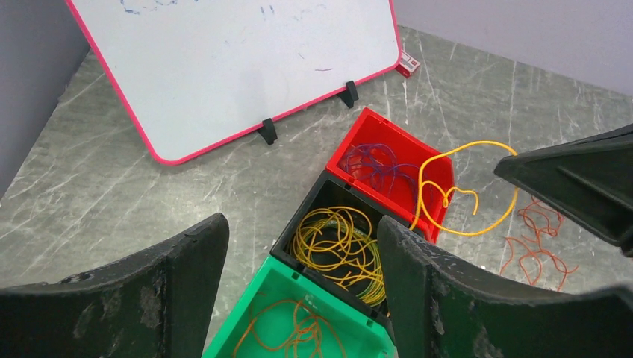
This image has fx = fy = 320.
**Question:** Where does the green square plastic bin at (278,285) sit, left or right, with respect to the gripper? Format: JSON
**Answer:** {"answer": "left"}

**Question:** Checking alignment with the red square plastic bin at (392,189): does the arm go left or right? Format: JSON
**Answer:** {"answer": "right"}

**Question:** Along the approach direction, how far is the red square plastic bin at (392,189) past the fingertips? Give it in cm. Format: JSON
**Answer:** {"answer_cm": 21.7}

